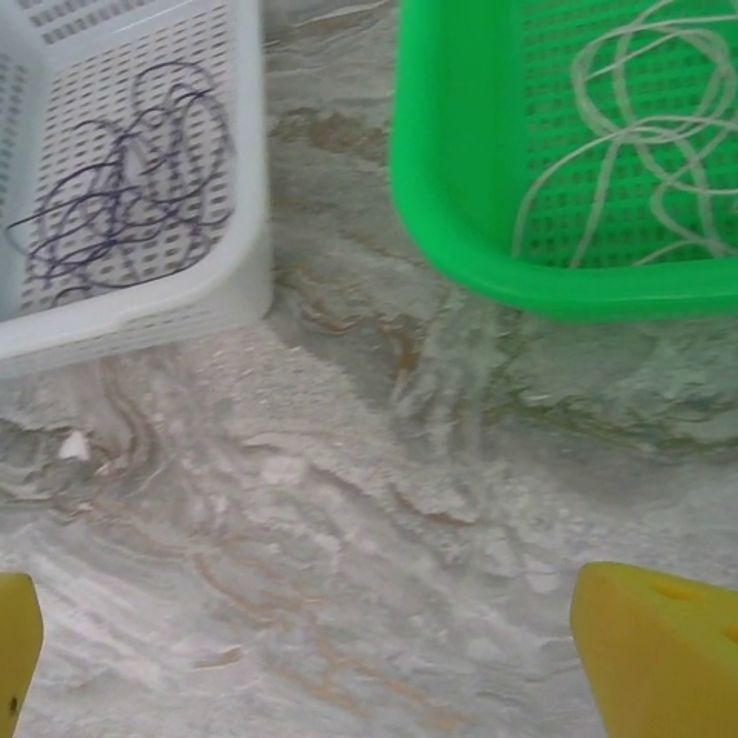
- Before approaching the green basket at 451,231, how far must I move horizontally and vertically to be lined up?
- Right: 51 millimetres and up: 28 millimetres
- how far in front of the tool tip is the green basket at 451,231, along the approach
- About 134 millimetres
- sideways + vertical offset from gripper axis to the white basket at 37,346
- Left: 108 millimetres and down: 24 millimetres
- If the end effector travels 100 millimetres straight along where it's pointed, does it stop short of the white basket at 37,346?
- Yes
